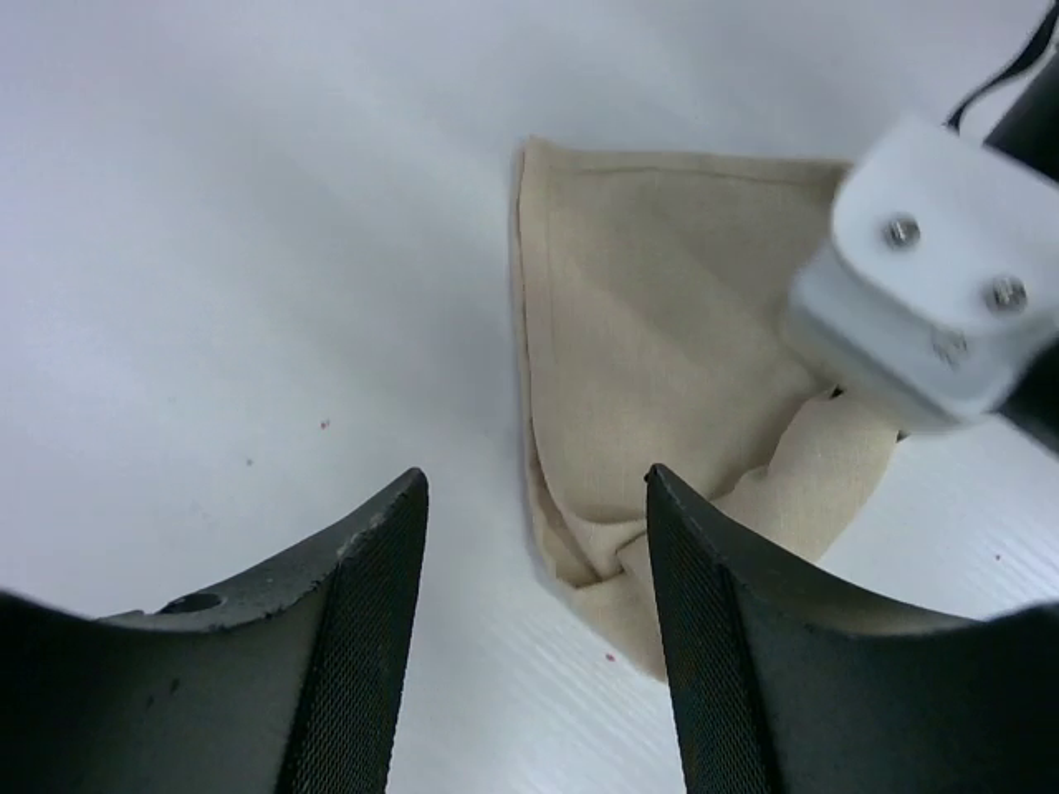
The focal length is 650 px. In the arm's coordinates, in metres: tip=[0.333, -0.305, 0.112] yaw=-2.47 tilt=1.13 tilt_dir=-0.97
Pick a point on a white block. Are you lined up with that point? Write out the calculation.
White block: at (927, 273)
Where the gripper would land if it went straight down: (493, 512)
Gap right in the picture ≈ 0.061 m
Gap up in the picture ≈ 0.030 m
Picture right, in the arm's axes = (cos(yaw), sin(yaw)) = (cos(-2.47), sin(-2.47)) = (-0.783, -0.622)
Picture up, in the arm's axes = (-sin(yaw), cos(yaw)) = (0.622, -0.783)
Move = gap right × picture right + gap up × picture up = 0.061 × (-0.783, -0.622) + 0.030 × (0.622, -0.783) = (-0.029, -0.061) m
Target = tip + move = (0.333, -0.305) + (-0.029, -0.061) = (0.304, -0.366) m
Length of the move = √((-0.029)² + (-0.061)²) = 0.068 m
Lined up (within 0.02 m)? 0.068 ≥ 0.02, so no
